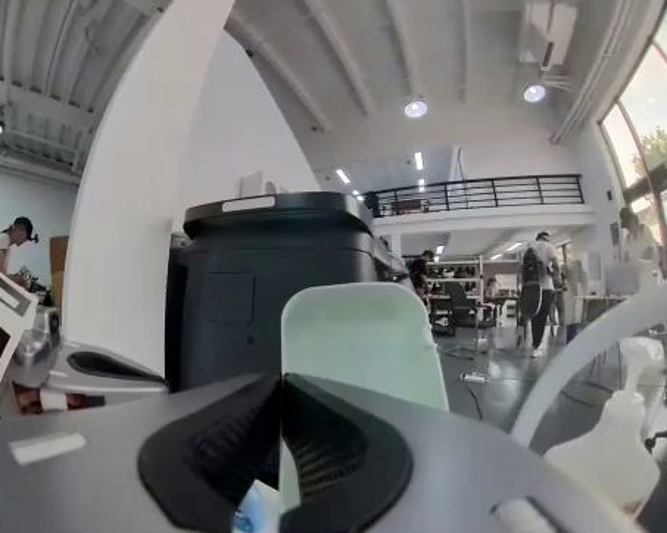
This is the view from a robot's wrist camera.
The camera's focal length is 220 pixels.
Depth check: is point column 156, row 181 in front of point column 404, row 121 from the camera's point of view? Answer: yes
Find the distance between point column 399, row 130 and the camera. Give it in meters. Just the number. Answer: 5.11
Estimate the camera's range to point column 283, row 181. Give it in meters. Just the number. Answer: 2.48
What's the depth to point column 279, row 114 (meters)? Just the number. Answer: 2.53
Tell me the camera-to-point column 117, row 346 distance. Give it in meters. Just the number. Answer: 0.33
